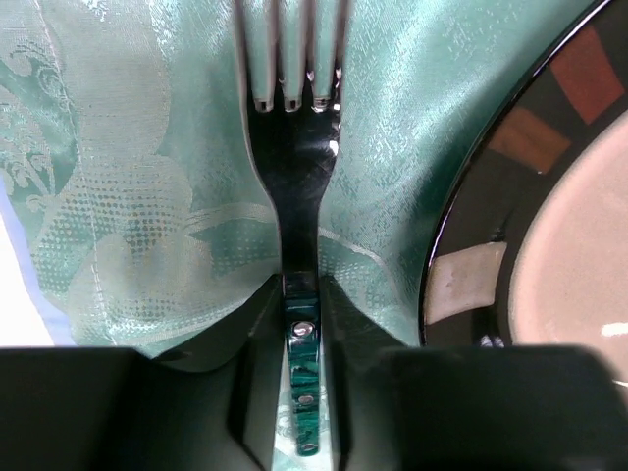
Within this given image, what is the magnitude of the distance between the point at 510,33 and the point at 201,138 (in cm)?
8.9

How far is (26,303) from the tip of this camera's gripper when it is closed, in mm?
115

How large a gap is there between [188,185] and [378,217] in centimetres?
6.1

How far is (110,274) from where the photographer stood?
14.1 cm

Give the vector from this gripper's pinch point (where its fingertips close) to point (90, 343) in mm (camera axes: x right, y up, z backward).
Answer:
(-90, -27, -11)

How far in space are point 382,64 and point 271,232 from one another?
6.0 cm

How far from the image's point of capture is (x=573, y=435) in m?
0.029

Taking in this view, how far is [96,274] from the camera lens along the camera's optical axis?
14.3 cm

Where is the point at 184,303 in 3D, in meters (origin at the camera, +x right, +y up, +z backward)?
(-0.049, -0.023, -0.143)

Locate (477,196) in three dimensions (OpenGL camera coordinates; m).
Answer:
(0.045, 0.012, -0.107)

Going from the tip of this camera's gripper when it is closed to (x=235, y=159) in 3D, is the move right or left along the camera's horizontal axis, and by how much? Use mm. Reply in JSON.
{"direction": "left", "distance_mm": 19}

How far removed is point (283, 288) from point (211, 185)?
4.0cm

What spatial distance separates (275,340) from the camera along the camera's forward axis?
10.7cm

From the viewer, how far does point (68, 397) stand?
31mm

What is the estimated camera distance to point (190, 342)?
8.3 centimetres

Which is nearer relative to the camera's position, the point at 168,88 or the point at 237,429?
the point at 237,429

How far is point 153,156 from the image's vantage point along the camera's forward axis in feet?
0.393

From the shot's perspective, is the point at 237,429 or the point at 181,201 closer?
the point at 237,429

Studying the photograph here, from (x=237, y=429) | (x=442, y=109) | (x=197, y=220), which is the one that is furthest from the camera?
(x=197, y=220)

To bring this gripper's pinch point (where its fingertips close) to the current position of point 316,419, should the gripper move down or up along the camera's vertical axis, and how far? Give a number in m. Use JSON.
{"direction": "down", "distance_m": 0.058}

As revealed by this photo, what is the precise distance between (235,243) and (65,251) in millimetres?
66

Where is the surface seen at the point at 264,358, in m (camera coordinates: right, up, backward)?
(-0.012, -0.027, -0.087)

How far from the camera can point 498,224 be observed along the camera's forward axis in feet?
0.377

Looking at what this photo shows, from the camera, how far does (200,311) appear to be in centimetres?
14.4

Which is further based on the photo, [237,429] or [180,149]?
[180,149]

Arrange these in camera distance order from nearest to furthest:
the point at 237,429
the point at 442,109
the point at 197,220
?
the point at 237,429 < the point at 442,109 < the point at 197,220

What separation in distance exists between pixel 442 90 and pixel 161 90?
0.080 metres
